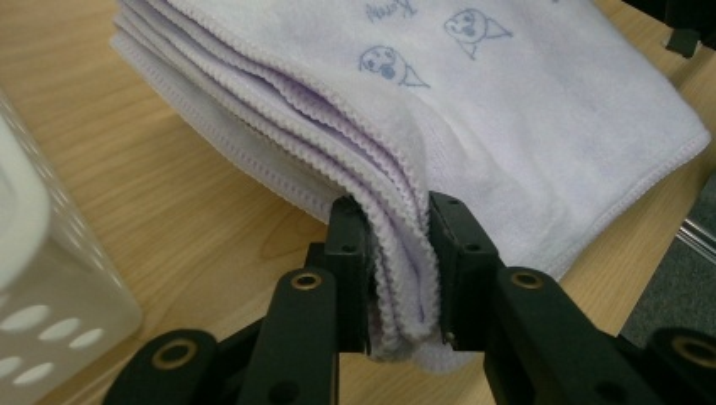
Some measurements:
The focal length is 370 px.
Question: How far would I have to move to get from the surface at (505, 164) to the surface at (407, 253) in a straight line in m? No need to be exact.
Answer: ~0.07m

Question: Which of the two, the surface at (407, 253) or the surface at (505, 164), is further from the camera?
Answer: It would be the surface at (505, 164).

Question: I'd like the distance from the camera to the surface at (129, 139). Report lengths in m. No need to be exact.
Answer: Roughly 0.19m from the viewpoint.

